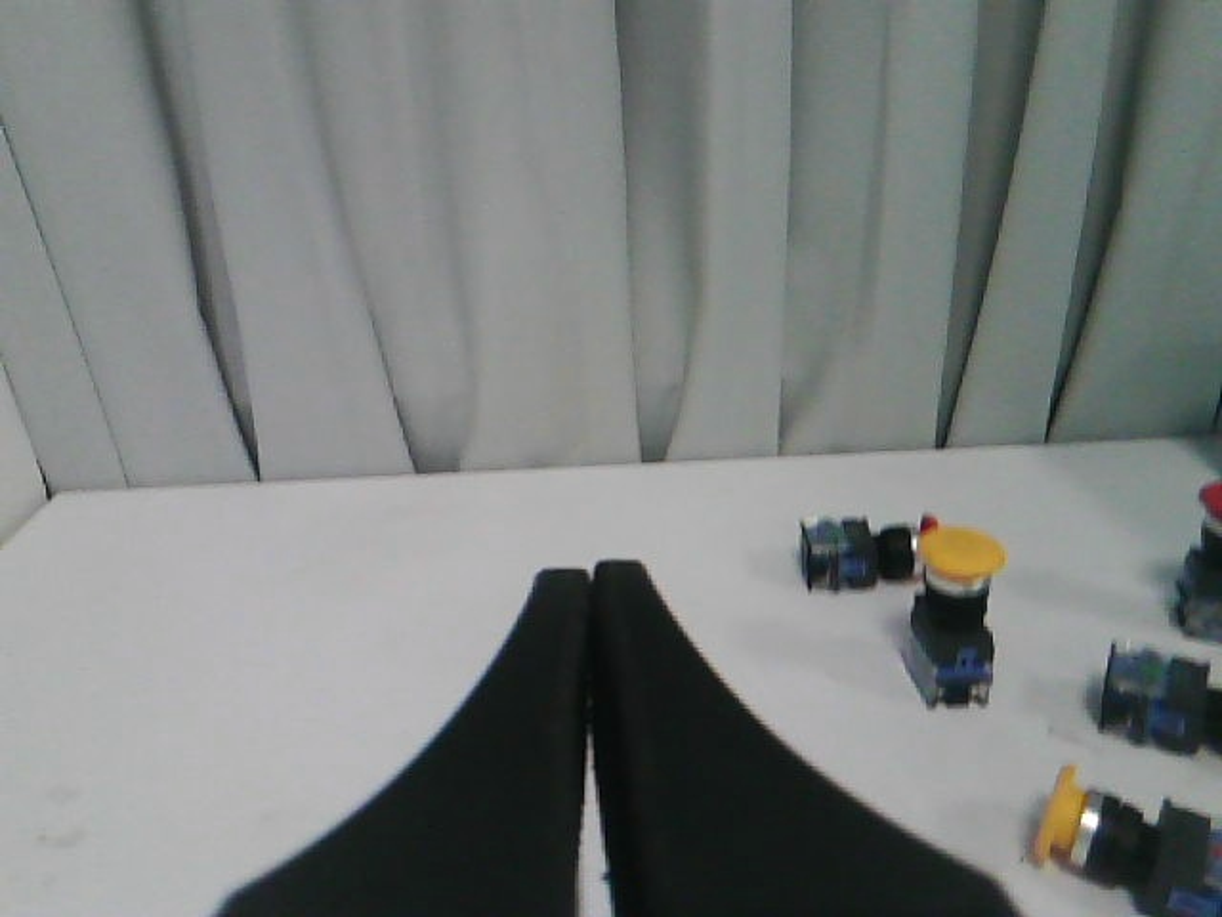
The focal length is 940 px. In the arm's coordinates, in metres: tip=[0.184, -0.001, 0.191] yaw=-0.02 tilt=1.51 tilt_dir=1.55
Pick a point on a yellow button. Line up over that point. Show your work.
Yellow button: pixel (965, 554)
Going straight down, the gripper lands at: (608, 687)
Gap right in the picture ≈ 0.165 m
Gap up in the picture ≈ 0.256 m
Picture right, in the arm's axes = (cos(yaw), sin(yaw)) = (cos(-0.02), sin(-0.02)) = (1.000, -0.020)
Picture up, in the arm's axes = (-sin(yaw), cos(yaw)) = (0.020, 1.000)
Move = gap right × picture right + gap up × picture up = 0.165 × (1.000, -0.020) + 0.256 × (0.020, 1.000) = (0.170, 0.253) m
Target = tip + move = (0.184, -0.001) + (0.170, 0.253) = (0.354, 0.252) m
Length of the move = √(0.170² + 0.253²) = 0.305 m
Lined up already (within 0.02 m)? 0.305 ≥ 0.02, so no
